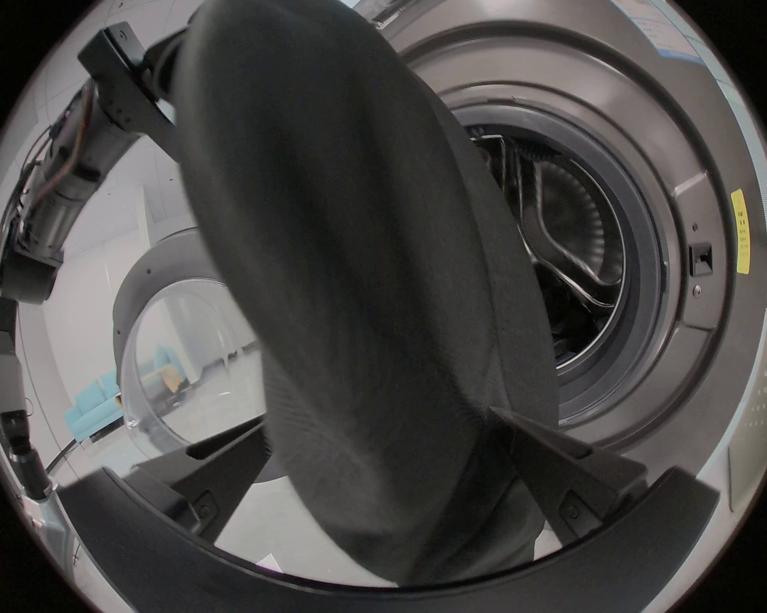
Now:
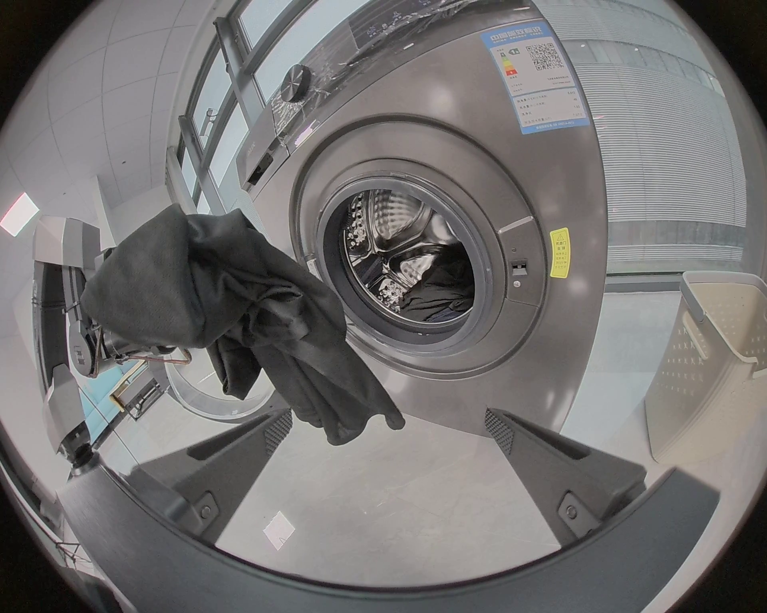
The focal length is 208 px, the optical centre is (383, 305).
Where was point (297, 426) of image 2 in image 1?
hidden
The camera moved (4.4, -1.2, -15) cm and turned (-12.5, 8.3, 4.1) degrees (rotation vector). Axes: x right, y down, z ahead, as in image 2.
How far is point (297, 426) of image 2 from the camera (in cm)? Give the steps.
Same point in image 1: hidden, so can't triangulate
Depth ≈ 70.2 cm
